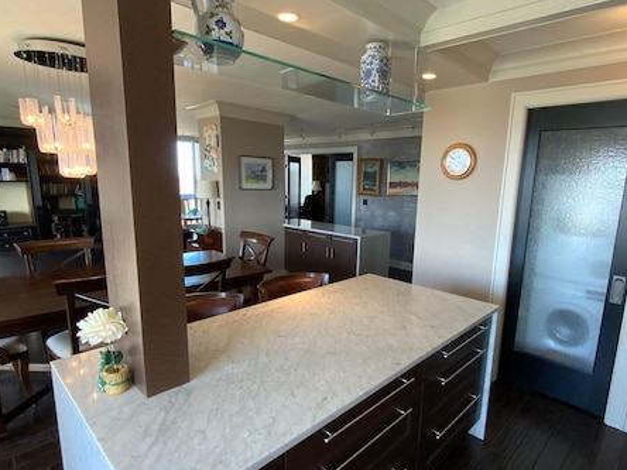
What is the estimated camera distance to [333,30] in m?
1.77

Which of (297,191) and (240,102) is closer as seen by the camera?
(240,102)

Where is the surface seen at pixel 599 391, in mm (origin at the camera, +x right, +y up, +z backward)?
(1889, -1035, -2265)

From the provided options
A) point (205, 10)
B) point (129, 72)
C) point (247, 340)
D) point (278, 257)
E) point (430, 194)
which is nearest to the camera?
point (129, 72)

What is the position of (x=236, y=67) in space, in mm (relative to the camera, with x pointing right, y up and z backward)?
(-292, 647, -1457)

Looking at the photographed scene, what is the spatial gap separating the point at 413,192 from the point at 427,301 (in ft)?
14.5

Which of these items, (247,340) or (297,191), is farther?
(297,191)

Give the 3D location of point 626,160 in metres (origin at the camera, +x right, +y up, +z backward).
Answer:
(1.87, 0.44, -2.08)

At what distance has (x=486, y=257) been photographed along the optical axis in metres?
2.59

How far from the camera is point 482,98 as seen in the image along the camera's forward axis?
2.53 meters

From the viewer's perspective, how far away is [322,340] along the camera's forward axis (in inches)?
61.1

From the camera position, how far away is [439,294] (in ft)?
7.08

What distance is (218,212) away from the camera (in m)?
4.99

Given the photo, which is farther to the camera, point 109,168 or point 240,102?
point 240,102

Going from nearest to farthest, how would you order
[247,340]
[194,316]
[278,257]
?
[247,340]
[194,316]
[278,257]

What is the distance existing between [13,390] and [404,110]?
10.8 ft

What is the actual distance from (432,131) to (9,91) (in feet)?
14.6

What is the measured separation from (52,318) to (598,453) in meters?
3.30

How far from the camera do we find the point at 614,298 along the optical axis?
84.6 inches

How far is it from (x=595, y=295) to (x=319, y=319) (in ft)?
6.11

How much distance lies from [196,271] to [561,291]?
8.12 feet

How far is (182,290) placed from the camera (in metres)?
1.18

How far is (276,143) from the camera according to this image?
516 cm
